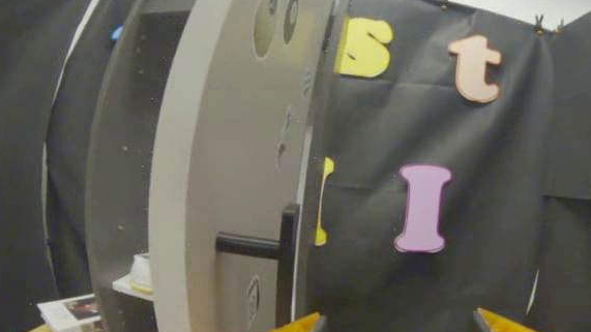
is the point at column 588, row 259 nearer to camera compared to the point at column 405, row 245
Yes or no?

Yes

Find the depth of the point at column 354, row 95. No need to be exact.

About 96 centimeters

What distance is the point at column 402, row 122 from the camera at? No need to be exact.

About 92 centimeters

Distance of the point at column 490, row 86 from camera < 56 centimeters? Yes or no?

No

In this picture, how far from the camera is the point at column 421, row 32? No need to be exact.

About 93 centimeters

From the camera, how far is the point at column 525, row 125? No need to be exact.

About 83 centimeters

